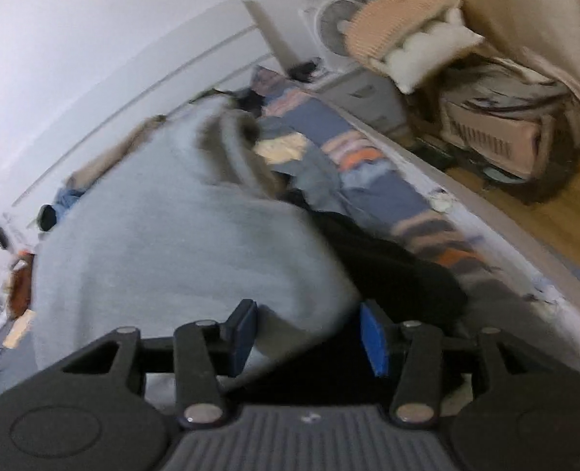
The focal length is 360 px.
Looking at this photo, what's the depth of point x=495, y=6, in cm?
about 74 cm
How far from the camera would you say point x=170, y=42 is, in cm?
about 145 cm
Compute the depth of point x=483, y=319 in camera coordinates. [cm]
about 28 cm
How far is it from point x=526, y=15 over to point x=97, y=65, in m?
about 1.78 m
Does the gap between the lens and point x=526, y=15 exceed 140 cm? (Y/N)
N
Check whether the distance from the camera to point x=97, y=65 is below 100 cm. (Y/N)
N
